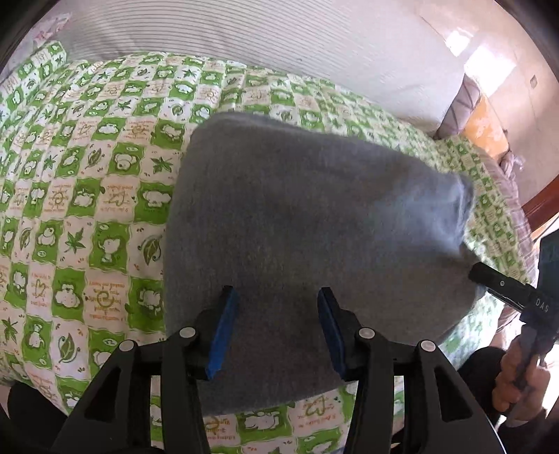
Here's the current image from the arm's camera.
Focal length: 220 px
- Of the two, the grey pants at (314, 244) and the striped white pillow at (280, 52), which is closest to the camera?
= grey pants
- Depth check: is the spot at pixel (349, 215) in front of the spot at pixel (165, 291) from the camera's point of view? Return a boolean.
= False
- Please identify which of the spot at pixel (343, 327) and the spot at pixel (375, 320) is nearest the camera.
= spot at pixel (343, 327)
